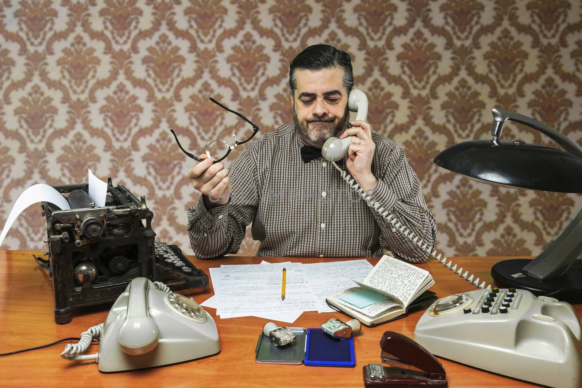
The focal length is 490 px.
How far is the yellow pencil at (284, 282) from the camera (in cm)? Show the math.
Edge pixels: (284, 268), (283, 300)
Physical size across the view ≈ 9.0 cm
Size in pixels = √((284 − 283)² + (300 − 268)²) = 32 px
Distance from the camera = focal length × physical size ÷ size in pixels = 490 × 9.0 ÷ 32 = 137.8 cm
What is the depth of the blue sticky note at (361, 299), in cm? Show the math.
Edge pixels: (338, 297), (389, 297)
Physical size across the view ≈ 13.1 cm
Size in pixels = 389 − 338 = 51 px
Distance from the camera = focal length × physical size ÷ size in pixels = 490 × 13.1 ÷ 51 = 125.9 cm
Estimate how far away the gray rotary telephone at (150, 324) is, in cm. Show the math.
Edge pixels: (60, 354), (217, 332)
Physical size across the view ≈ 32.3 cm
Size in pixels = √((217 − 60)² + (354 − 332)²) = 159 px
Distance from the camera = focal length × physical size ÷ size in pixels = 490 × 32.3 ÷ 159 = 99.5 cm
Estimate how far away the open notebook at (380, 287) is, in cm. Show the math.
Edge pixels: (326, 301), (434, 282)
Physical size across the view ≈ 28.3 cm
Size in pixels = √((434 − 326)² + (301 − 282)²) = 110 px
Distance from the camera = focal length × physical size ÷ size in pixels = 490 × 28.3 ÷ 110 = 126.1 cm
